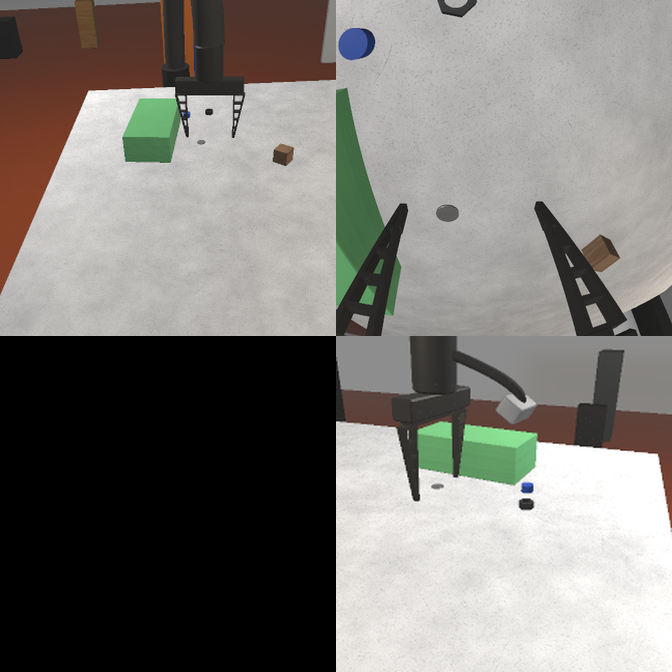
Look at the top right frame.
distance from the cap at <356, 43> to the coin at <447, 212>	141 millimeters
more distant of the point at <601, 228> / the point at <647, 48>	the point at <601, 228>
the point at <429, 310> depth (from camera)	298 millimeters
